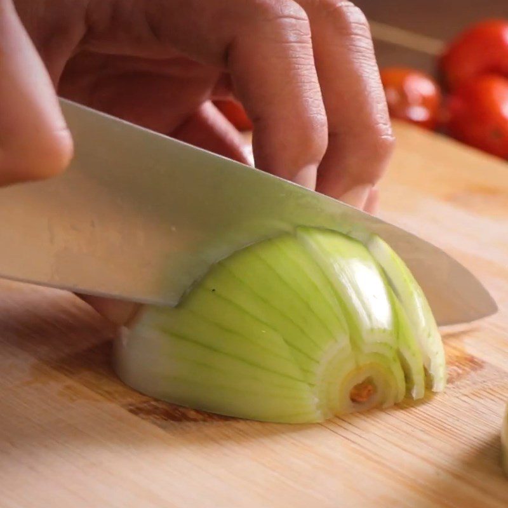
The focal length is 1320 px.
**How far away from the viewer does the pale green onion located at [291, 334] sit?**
It's about 32.6 centimetres away.

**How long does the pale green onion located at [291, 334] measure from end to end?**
I make the pale green onion located at [291, 334] about 8.0 centimetres.

